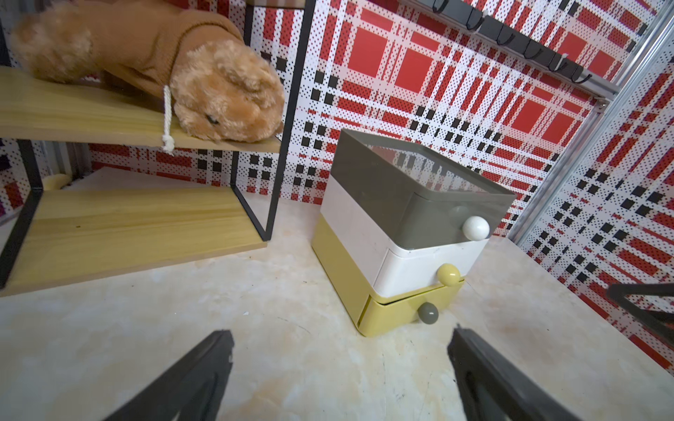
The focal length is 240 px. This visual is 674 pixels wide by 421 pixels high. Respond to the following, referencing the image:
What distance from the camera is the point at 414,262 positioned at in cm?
27.9

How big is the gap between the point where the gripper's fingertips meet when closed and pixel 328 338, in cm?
24.6

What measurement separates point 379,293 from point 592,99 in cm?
82.9

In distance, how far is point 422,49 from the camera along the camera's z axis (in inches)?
20.29

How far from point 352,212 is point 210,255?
9.03 inches

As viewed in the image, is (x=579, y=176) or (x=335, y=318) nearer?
(x=335, y=318)

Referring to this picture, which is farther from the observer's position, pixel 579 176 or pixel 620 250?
pixel 579 176

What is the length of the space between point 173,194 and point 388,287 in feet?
1.408

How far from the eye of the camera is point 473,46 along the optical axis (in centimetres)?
53.1

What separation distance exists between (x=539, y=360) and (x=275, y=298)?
43.6 cm

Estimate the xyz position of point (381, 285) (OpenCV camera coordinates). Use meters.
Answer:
(0.050, 0.089, 0.291)

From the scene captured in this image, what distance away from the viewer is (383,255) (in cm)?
28.7

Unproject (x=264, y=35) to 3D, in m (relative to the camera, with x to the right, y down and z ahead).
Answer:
(-0.145, -0.308, 0.451)

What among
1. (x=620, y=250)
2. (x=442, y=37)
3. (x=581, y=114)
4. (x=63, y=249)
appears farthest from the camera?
(x=581, y=114)

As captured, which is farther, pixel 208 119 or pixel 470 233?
pixel 470 233

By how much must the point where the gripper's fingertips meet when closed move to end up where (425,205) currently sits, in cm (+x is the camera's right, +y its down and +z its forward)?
(8.7, -5.3, 14.5)

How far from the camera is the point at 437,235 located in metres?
0.275

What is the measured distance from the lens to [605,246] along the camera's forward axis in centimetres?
62.3

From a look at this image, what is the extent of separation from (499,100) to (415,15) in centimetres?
30.6

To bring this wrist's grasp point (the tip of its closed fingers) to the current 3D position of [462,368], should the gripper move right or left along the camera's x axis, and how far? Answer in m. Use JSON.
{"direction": "right", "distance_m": 0.045}

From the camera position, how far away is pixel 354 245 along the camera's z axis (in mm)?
339

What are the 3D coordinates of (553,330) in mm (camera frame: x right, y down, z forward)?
(416, 225, 462)

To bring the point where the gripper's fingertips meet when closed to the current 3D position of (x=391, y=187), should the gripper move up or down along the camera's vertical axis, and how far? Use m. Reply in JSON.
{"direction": "up", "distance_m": 0.073}

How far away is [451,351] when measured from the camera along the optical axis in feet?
0.316

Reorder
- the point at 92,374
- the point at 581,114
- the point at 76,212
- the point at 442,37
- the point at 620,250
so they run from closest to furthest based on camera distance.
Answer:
the point at 92,374 → the point at 76,212 → the point at 442,37 → the point at 620,250 → the point at 581,114

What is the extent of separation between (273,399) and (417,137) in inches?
23.13

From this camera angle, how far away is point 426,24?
49.2cm
